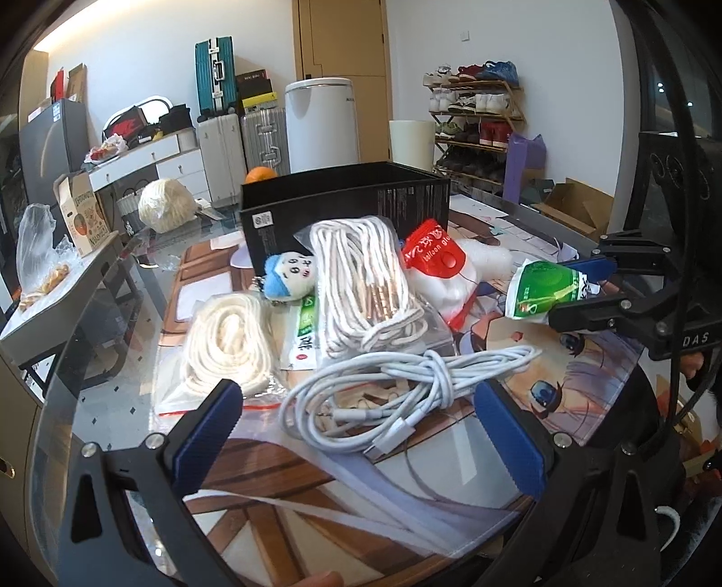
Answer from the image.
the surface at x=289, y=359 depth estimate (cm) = 15.8
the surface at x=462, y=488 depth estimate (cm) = 9.2
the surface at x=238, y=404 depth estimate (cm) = 9.8
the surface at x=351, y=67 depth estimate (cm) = 190.3
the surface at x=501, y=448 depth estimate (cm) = 8.1
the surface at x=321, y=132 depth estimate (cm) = 43.1
